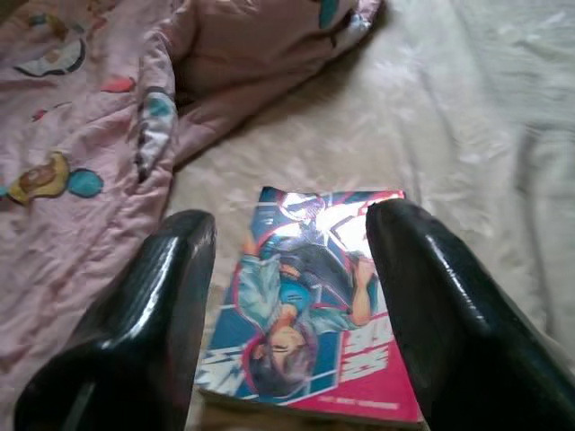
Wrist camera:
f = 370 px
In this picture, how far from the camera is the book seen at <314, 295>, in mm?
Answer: It's about 294 millimeters away.
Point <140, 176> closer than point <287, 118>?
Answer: yes
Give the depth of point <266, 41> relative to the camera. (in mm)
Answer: I'd estimate 520 millimeters.
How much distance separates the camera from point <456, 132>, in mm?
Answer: I'd say 443 millimeters.
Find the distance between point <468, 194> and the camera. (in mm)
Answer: 367 millimeters from the camera.
